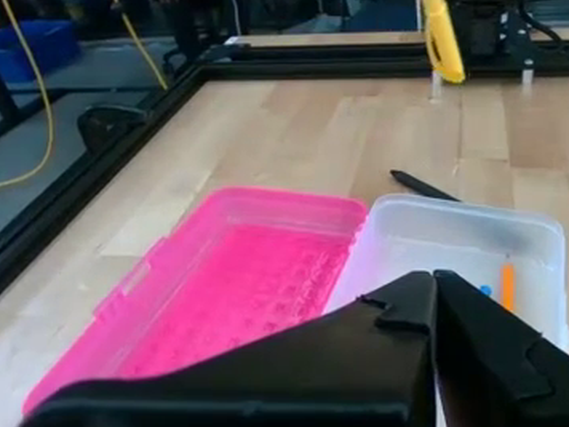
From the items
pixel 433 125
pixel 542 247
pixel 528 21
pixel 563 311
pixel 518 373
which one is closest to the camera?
pixel 518 373

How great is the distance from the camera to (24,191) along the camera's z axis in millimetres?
2377

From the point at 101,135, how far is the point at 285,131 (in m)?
0.200

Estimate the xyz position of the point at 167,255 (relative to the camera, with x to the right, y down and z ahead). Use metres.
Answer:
(-0.082, 0.030, 0.389)

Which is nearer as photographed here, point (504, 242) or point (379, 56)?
point (504, 242)

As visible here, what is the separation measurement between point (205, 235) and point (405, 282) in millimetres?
332

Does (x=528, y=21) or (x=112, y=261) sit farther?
(x=528, y=21)

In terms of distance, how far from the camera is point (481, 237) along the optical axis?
35.6cm

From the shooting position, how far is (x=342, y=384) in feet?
0.176

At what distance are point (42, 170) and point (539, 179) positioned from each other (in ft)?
8.054

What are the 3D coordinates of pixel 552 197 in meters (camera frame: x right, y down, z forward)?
(0.220, -0.013, 0.397)

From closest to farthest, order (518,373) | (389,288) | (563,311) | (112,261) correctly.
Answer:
(518,373), (389,288), (563,311), (112,261)

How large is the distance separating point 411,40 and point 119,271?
495 mm

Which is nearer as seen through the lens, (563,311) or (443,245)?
(563,311)

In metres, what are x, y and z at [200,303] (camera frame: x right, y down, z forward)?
(-0.056, 0.062, 0.375)

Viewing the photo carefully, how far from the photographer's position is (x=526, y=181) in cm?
42.1

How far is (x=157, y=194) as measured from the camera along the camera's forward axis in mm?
504

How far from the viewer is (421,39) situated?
699 millimetres

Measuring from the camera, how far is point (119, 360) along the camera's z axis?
0.343 meters

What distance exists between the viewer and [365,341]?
2.80 inches

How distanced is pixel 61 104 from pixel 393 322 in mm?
3345

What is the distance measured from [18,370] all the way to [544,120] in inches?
19.47

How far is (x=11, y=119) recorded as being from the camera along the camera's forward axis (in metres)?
2.989
